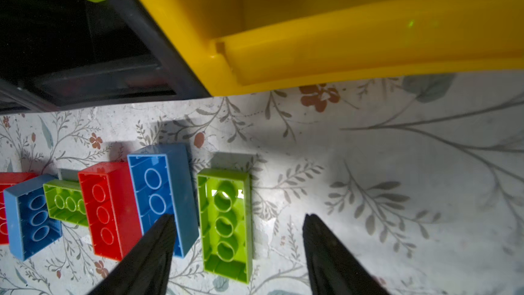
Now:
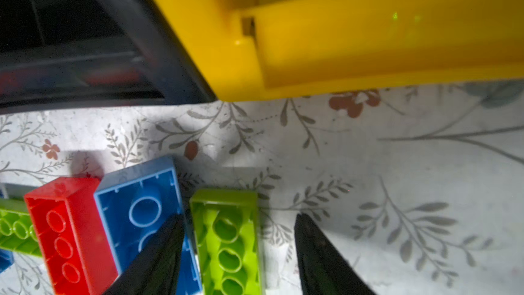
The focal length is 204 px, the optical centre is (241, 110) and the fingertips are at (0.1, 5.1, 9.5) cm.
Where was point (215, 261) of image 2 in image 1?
[213, 228]
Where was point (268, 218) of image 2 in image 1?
[258, 195]
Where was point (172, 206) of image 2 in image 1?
[182, 184]
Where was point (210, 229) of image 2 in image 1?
[210, 201]
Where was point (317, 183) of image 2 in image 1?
[295, 166]
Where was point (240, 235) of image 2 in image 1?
[233, 207]
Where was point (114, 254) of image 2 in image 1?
[141, 222]
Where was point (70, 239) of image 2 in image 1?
[108, 208]
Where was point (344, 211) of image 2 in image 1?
[318, 189]
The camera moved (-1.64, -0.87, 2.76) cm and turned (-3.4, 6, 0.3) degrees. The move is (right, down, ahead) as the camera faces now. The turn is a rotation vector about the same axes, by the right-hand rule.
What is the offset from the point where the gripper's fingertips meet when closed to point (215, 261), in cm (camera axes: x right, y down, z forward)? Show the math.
In image 1: (213, 228)
Lens distortion: small
Without the rotation = (213, 228) rotated by (3.4, -6, -0.3) degrees = (193, 215)
Shift in y = 215 − 261 = -46 px
Pixels from centre = 215 − 110 = 105 px
Depth = (focal length × move down − pixels from centre × move ahead) / shift = (204 × (-0.87) − 105 × 2.76) / (-46) = (-177.48 − 289.8) / (-46) = -467.28 / (-46) = 10.2 cm
Right of the camera ≈ -1.3 cm
Down from the camera ≈ 7.1 cm
Offset = (right, down, depth) − fingertips = (-1.3, 7.1, 10.2) − (0.1, 5.1, 9.5) = (-1.4, 2.0, 0.7) cm
Between the fingers? no
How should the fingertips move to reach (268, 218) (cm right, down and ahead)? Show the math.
In image 1: (258, 195)
Lens distortion: small
Without the rotation = (258, 195) rotated by (3.4, -6, -0.3) degrees = (237, 181)
Shift in y = 181 − 218 = -37 px
Pixels from centre = 181 − 110 = 71 px
Depth = (focal length × move down − pixels from centre × move ahead) / shift = (204 × (-0.87) − 71 × 2.76) / (-37) = (-177.48 − 195.96) / (-37) = -373.44 / (-37) = 10.1 cm
Right of the camera ≈ 1.4 cm
Down from the camera ≈ 5.0 cm
Offset = (right, down, depth) − fingertips = (1.4, 5.0, 10.1) − (0.1, 5.1, 9.5) = (1.3, -0.1, 0.6) cm
Between the fingers? maybe
